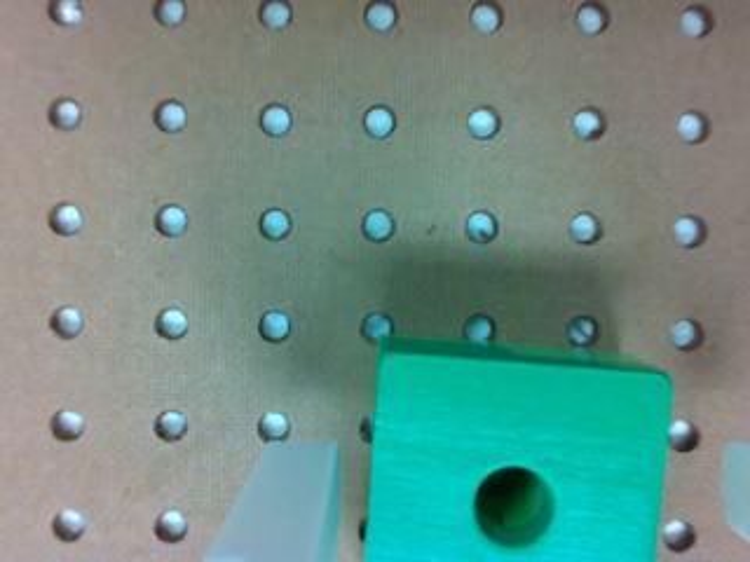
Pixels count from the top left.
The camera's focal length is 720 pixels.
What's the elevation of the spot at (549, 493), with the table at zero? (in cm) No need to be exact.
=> 3 centimeters
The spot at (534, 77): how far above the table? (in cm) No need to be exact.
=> 0 centimeters
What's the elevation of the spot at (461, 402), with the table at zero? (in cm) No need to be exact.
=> 3 centimeters
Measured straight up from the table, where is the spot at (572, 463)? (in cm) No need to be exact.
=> 3 centimeters
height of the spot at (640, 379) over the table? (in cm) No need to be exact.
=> 3 centimeters
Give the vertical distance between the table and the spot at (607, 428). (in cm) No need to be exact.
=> 3 centimeters
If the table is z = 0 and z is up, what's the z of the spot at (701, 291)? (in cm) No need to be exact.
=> 0 centimeters
